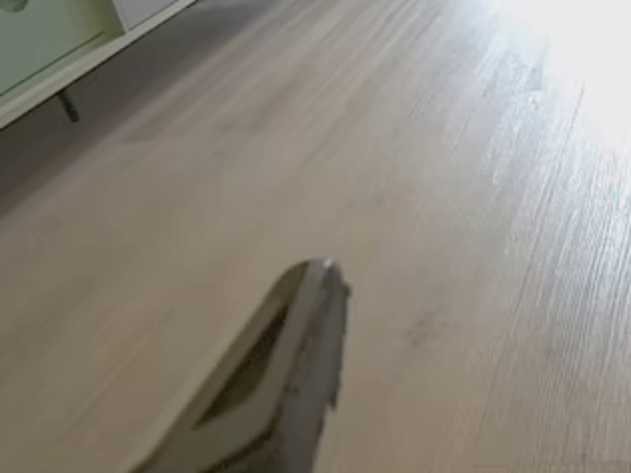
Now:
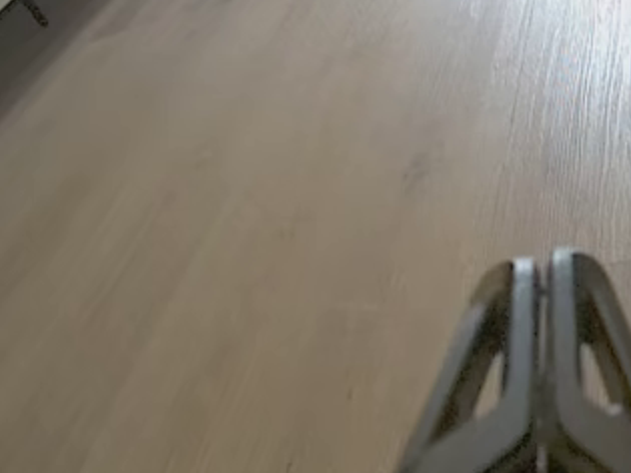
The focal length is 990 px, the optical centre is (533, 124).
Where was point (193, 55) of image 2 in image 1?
[212, 178]
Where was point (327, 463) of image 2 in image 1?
out of view
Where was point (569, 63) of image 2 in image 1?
[583, 251]
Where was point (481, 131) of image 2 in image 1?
[487, 307]
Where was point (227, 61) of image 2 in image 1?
[245, 190]
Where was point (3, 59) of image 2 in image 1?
[23, 149]
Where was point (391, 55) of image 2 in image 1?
[408, 212]
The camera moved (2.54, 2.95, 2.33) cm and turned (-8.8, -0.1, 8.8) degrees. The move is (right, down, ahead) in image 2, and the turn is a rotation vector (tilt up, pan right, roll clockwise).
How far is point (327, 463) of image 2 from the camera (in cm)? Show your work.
Match in image 1: out of view, so can't triangulate
Depth ≈ 74.3 cm
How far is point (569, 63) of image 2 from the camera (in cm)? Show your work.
Match in image 1: (583, 251)
Lens distortion: small
With the camera's turn undone = (583, 251) rotated by (8.8, 0.1, -8.8) degrees = (591, 90)
Disparity in y = 90 - 63 = 27 px
Pixels from centre = 90 - 124 = -34 px
Depth = (focal length · move down - pixels from centre · move ahead) / disparity = (990 · 2.95 - (-34) · 2.33) / 27 = (2920.5 - (-79.22)) / 27 = 2999.72 / 27 = 111.1 cm
